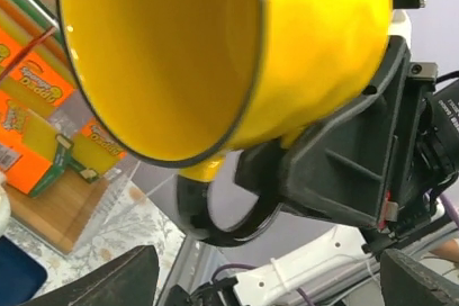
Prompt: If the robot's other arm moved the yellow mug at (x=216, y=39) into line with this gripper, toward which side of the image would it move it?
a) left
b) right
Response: b

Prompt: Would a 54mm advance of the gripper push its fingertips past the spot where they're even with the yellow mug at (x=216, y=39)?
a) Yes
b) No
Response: b

